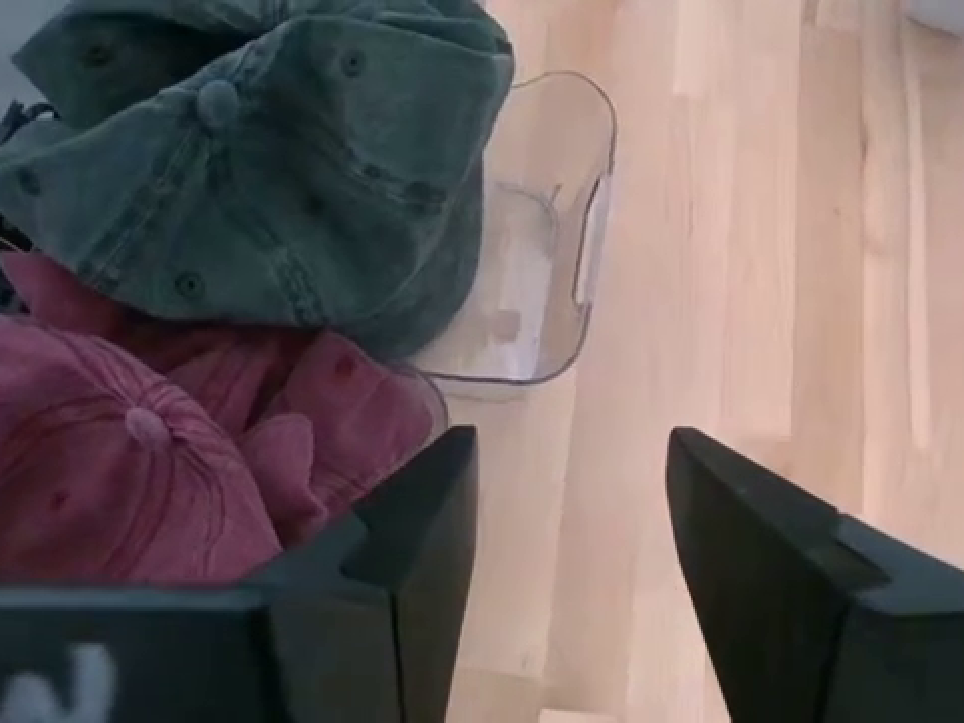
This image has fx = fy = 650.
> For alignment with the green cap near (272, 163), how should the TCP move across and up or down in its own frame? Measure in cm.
10.3 centimetres left / 3.8 centimetres up
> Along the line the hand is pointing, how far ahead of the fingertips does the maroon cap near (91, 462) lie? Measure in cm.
~11.3 centimetres
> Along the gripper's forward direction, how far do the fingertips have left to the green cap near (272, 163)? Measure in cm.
~16.7 centimetres
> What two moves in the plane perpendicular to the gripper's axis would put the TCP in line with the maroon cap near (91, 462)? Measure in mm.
165 millimetres left / 64 millimetres down
